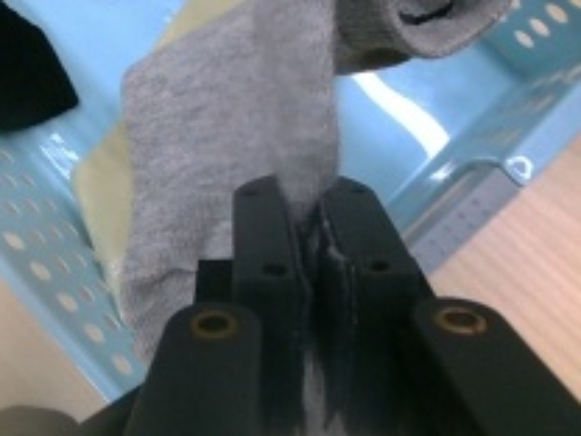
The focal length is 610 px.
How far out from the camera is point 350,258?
0.269 feet

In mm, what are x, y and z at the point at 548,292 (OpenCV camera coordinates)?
(112, 32, 276)

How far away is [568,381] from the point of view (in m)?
0.28

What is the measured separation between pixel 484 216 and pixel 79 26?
0.677 feet

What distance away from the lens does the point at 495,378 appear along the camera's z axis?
63mm

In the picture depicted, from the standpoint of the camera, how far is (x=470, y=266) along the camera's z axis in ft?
0.91

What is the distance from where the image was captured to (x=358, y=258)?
0.08 meters

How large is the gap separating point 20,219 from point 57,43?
10.0 centimetres

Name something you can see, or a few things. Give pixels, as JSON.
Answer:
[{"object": "grey knitted sock", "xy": [241, 118]}]

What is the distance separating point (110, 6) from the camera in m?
0.28

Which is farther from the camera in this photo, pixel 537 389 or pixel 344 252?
pixel 344 252

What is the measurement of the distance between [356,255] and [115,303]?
184 millimetres

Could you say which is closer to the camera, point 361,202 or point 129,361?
point 361,202

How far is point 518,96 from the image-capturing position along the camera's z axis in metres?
0.25

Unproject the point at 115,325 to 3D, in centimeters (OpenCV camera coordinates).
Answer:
(-6.8, 4.2, 23.3)

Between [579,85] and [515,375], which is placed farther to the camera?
[579,85]

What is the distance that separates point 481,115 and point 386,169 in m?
0.05

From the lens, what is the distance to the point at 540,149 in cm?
19.3
